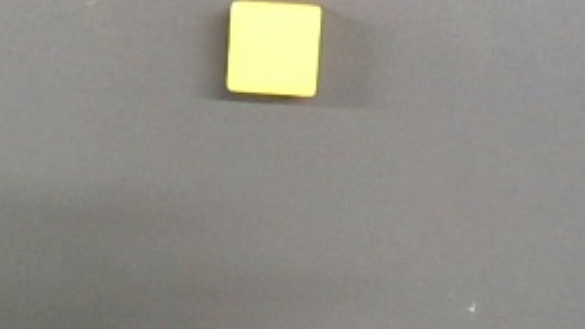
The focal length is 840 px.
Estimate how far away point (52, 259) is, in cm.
54.5
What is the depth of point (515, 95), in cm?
51.8
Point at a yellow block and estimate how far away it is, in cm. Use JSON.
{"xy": [276, 35], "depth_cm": 47.0}
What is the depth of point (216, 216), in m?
0.537
